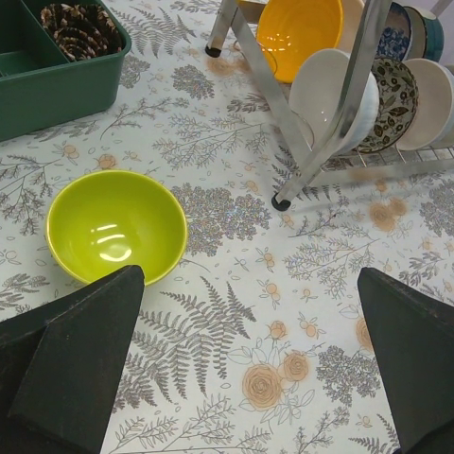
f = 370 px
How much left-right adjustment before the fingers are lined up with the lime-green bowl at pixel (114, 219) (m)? Left: 0.129 metres
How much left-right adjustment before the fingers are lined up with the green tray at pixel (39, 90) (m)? Left: 0.192 metres
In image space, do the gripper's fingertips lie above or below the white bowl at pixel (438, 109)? Below
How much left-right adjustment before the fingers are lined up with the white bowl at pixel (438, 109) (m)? Right: 0.231 metres
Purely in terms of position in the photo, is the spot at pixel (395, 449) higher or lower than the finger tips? Lower
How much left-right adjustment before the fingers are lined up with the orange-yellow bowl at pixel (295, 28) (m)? Right: 0.054 metres
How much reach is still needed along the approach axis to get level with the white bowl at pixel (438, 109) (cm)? About 33.2 centimetres
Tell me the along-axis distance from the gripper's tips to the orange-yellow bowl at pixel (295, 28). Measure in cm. About 43.2 centimetres
